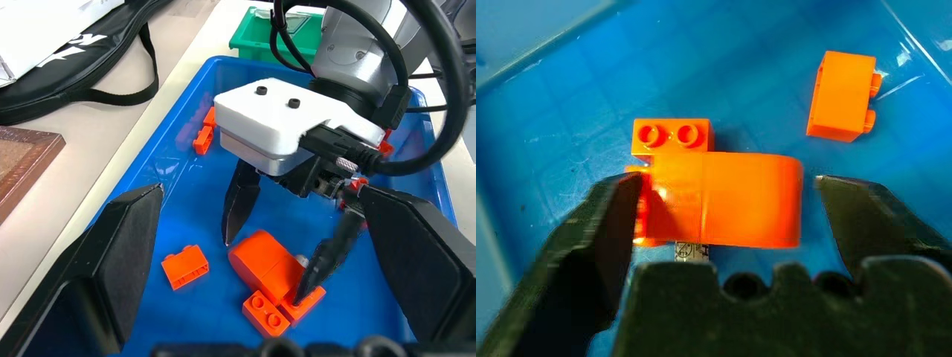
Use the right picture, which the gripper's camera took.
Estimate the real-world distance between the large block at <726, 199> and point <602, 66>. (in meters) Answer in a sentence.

The vector from the large block at <726, 199> to point <602, 66> has a length of 0.098 m.

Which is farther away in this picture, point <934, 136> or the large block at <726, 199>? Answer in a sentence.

Out of point <934, 136> and the large block at <726, 199>, the one further from the camera is point <934, 136>.

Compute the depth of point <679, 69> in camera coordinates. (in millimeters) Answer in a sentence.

Point <679, 69> lies at roughly 137 mm from the camera.

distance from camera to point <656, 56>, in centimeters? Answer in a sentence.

The z-distance from the camera to point <656, 56> is 14.0 cm.

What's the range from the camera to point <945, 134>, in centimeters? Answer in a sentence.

The depth of point <945, 134> is 11.5 cm.

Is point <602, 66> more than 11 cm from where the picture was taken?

yes

